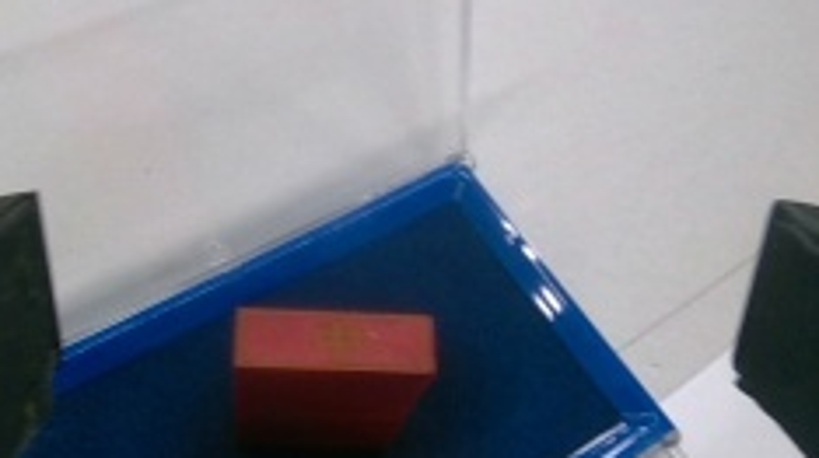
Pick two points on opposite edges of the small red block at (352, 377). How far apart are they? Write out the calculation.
True span: about 3.3 cm
Edges: (236, 377), (435, 377)
Span in pixels = 435 - 236 = 199 px
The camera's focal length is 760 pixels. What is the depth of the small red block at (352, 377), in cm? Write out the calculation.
Distance from the camera = focal length * true span / span in pixels = 760 * 3.3 / 199 = 12.6 cm
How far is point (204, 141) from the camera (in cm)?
20.7
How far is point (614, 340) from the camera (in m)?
0.19
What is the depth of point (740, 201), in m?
0.22
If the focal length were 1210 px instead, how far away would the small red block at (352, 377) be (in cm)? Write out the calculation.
Distance from the camera = focal length * true span / span in pixels = 1210 * 3.3 / 199 = 20.1 cm
